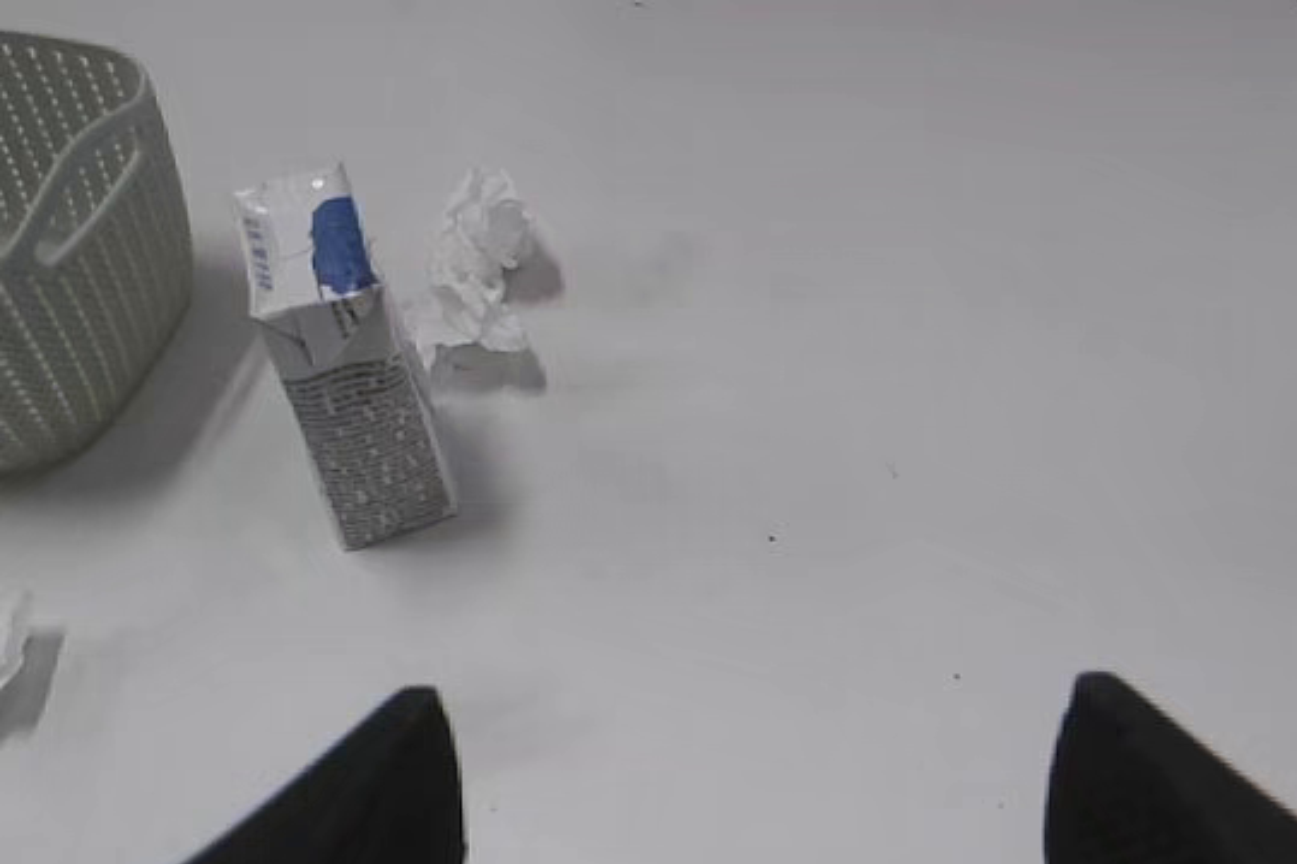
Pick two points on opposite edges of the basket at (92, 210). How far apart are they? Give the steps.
Physical size: about 13.8 cm
Opposite edges: (96, 46), (96, 436)
Size in the image = 436 - 46 = 390 px
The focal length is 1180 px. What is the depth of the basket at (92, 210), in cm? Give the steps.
Depth = focal length * physical size / size in the image = 1180 * 13.8 / 390 = 41.8 cm
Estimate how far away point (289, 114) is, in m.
0.55
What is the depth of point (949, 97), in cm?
55.4
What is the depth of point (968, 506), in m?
0.40
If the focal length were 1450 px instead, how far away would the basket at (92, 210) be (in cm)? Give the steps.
Depth = focal length * physical size / size in the image = 1450 * 13.8 / 390 = 51.3 cm
